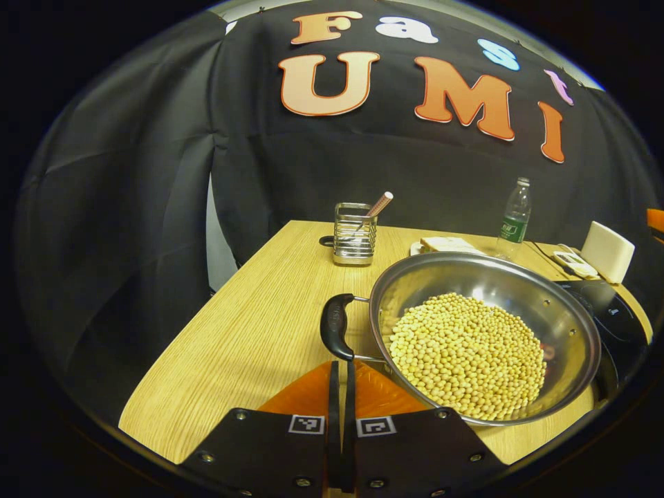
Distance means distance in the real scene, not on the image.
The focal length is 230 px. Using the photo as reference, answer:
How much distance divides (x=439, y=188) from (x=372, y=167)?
21.9cm

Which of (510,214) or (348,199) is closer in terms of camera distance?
(510,214)

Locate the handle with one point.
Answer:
[336,326]

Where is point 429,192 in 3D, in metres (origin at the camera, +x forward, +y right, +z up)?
(0.610, 0.295, 0.198)

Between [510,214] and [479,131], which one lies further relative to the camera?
[479,131]

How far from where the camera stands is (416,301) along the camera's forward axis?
256 millimetres

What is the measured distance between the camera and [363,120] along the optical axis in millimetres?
530

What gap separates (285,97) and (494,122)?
65.9cm

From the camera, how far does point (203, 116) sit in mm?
491

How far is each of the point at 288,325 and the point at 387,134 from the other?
60.1cm

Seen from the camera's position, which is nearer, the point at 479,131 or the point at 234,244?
the point at 479,131

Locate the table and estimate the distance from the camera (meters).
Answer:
(257, 311), 0.253 meters

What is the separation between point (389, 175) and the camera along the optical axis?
1.986 ft

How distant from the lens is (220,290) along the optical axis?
11.12 inches

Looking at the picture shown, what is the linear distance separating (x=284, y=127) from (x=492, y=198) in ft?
2.325

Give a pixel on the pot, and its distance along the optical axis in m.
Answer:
(485, 290), 0.257 m

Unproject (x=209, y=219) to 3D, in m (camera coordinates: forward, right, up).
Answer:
(0.667, -0.420, 0.115)

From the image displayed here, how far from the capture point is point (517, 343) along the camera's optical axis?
0.167 m

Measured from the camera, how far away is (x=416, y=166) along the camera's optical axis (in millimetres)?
577

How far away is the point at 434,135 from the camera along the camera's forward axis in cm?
51.7
